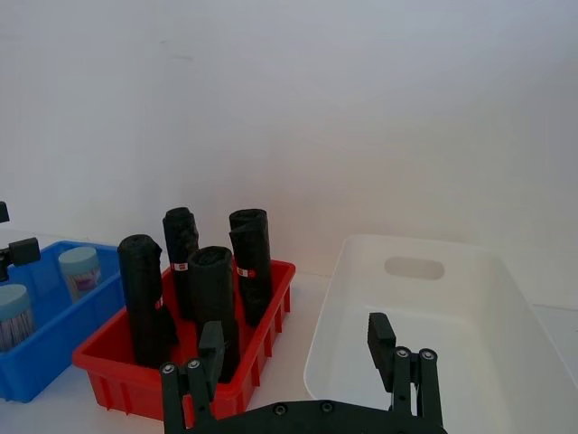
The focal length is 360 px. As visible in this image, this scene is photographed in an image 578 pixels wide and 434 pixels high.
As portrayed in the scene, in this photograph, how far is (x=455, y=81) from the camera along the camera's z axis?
1.484 feet

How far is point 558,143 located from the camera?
0.445 m

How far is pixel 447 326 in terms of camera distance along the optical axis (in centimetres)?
47.4

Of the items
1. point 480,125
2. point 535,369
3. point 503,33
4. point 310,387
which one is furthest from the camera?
point 480,125

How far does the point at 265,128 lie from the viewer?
54.9cm

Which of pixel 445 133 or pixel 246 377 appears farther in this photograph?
pixel 445 133

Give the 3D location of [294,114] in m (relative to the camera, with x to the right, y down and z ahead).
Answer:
(0.011, -0.153, 0.528)

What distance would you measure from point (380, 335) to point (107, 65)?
629mm

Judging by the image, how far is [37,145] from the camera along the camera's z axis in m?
0.690

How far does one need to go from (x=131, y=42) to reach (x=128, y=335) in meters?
0.445

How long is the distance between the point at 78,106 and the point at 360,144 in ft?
1.645

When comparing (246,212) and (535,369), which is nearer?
(535,369)

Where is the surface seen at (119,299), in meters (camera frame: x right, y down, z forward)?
(-0.236, 0.116, 0.497)

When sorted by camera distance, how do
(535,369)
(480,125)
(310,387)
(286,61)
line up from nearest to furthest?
(310,387)
(535,369)
(480,125)
(286,61)

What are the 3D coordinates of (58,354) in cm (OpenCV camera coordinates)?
(-26.6, 16.0, 40.9)

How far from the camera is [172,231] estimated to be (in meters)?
0.449

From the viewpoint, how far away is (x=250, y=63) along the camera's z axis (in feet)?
1.703

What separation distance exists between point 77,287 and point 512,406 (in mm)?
559

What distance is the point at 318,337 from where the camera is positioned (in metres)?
0.320

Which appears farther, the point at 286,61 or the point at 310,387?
the point at 286,61

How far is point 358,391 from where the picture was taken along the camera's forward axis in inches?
15.29

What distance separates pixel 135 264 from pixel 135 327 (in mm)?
80

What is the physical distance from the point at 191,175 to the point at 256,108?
172 millimetres
